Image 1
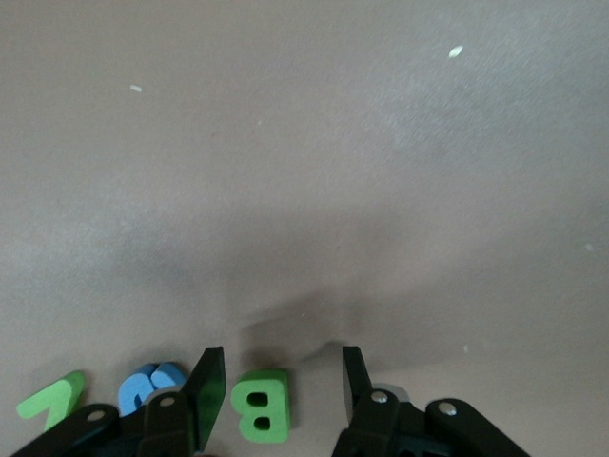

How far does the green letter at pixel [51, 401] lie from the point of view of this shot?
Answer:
17.5 cm
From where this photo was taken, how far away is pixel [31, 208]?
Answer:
16.9 cm
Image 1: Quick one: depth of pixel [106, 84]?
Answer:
15.9 cm
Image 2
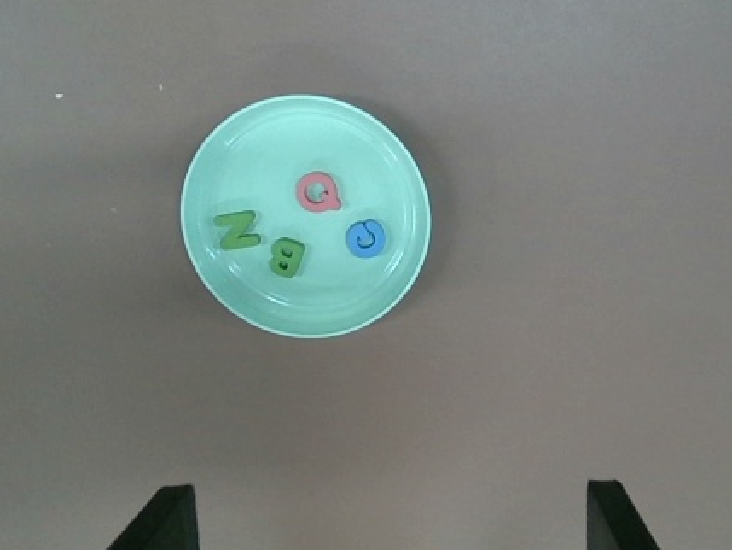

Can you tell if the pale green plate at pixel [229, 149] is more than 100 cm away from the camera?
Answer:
no
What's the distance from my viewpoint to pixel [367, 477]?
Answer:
62.7 cm
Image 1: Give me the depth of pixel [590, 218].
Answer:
15.1 cm
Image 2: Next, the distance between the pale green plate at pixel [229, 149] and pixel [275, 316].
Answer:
14.3 cm
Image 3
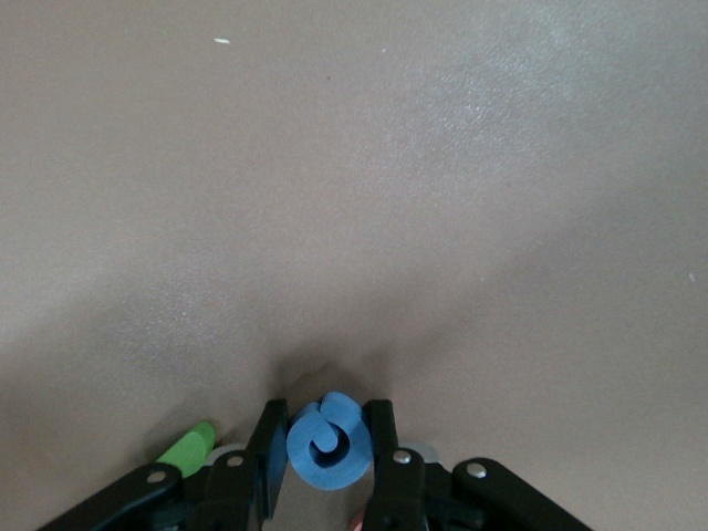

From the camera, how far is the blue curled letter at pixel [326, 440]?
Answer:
14.0 cm
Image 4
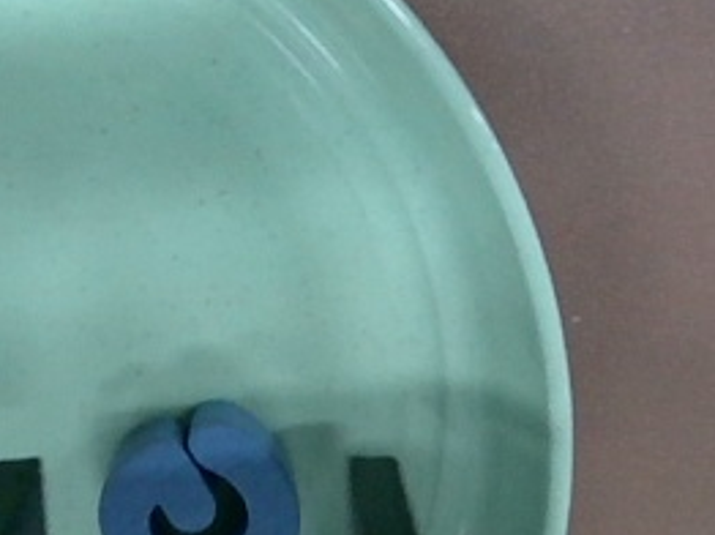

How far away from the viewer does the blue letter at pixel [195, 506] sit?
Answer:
16.7 cm
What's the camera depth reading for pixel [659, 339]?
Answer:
17.6 cm
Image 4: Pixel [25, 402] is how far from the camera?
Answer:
16.7 cm
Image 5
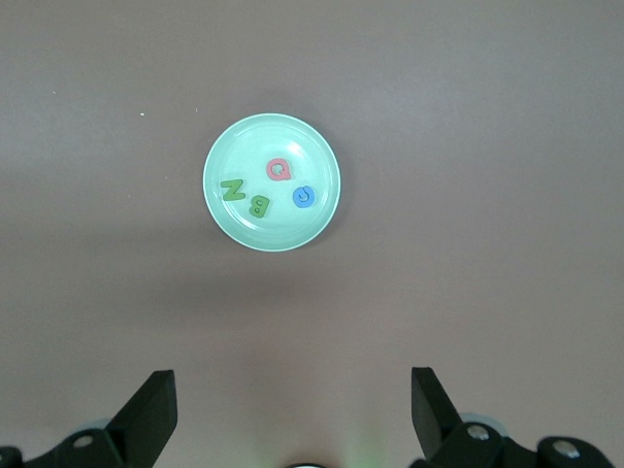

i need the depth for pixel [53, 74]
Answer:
58.6 cm
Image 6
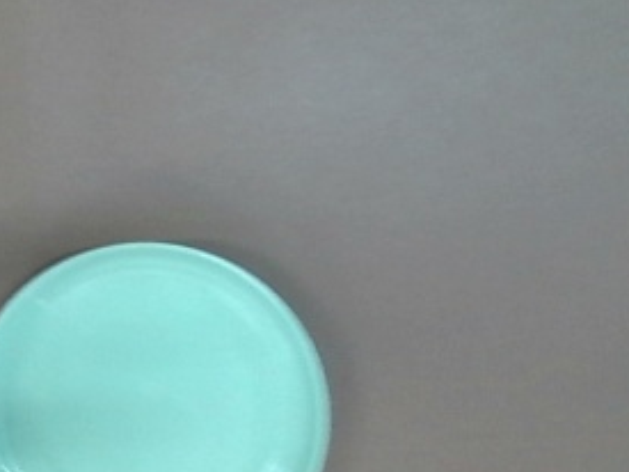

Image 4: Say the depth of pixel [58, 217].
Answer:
15.9 cm
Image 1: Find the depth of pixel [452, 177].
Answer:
15.3 cm
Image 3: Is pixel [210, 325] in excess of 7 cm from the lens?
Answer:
yes
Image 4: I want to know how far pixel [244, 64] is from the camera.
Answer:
15.3 cm
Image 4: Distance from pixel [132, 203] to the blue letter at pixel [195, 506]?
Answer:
4.8 cm
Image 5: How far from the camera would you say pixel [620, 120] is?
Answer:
55.2 cm
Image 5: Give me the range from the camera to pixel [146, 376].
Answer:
67.1 cm
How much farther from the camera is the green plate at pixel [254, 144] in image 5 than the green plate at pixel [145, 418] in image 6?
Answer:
9.4 cm
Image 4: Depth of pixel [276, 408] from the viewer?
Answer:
17.0 cm
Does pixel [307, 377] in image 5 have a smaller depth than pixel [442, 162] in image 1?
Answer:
no
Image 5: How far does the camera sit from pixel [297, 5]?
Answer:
54.9 cm
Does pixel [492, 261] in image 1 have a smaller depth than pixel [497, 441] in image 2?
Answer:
yes
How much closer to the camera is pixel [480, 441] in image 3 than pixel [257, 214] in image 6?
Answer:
33.6 cm
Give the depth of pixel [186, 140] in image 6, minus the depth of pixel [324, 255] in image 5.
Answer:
-12.9 cm
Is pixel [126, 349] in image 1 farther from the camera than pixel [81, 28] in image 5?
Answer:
no
